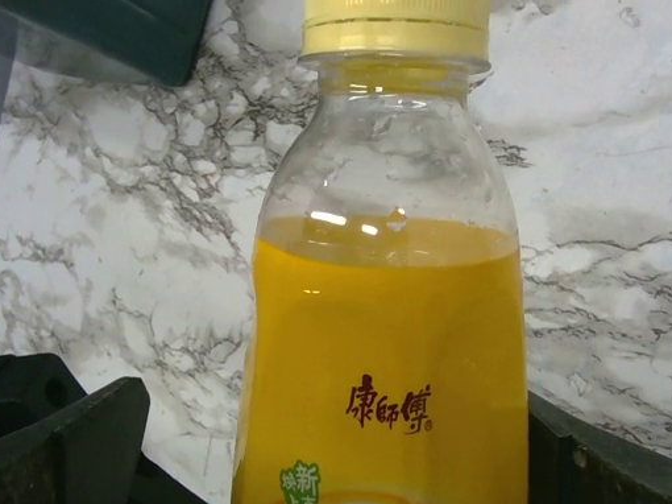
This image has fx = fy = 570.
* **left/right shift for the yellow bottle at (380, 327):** right by 0.5 inches
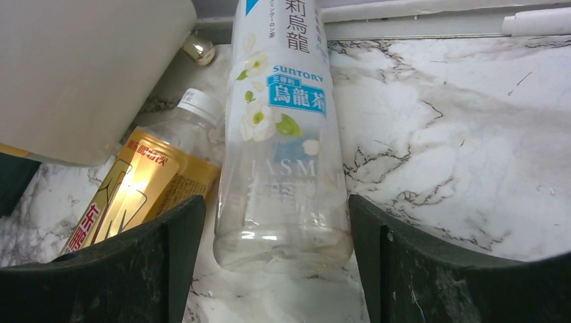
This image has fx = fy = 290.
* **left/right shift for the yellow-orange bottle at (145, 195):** left by 3.3 inches
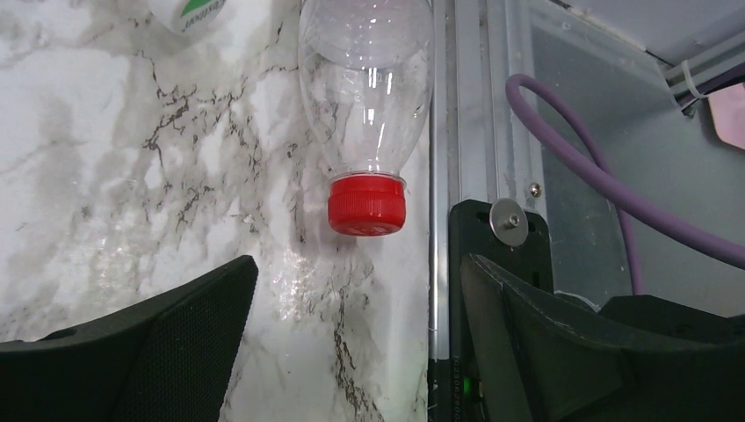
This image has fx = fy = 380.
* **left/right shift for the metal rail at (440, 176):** right by 1.8 inches
